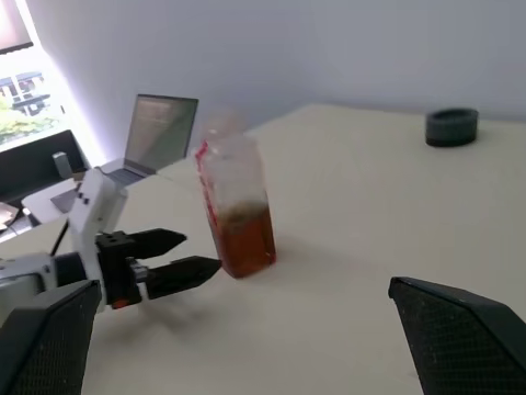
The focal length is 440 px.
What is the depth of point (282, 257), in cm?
45.6
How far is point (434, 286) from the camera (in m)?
0.090
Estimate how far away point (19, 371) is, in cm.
6.3
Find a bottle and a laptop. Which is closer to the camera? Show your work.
Bottle: at (235, 210), depth ≈ 40.1 cm
Laptop: at (159, 126), depth ≈ 118.8 cm
Compare the depths: 40.1 < 118.8
Answer: bottle
